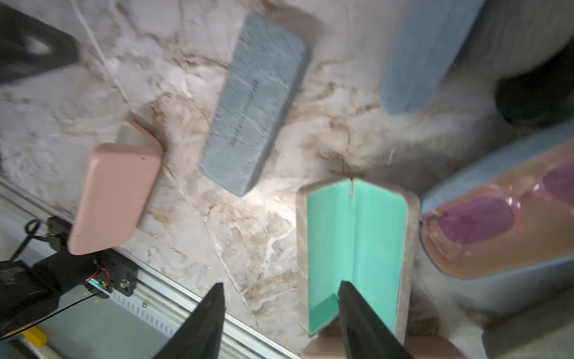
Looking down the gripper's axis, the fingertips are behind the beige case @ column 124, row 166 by 14.7 centimeters.
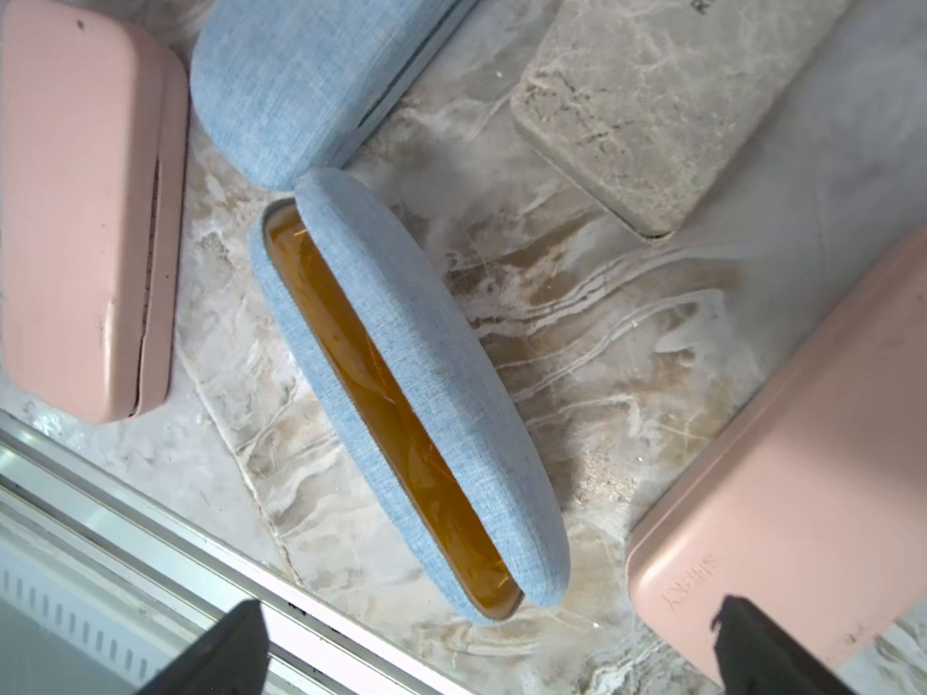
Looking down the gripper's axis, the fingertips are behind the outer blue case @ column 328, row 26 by 11.5 centimeters.
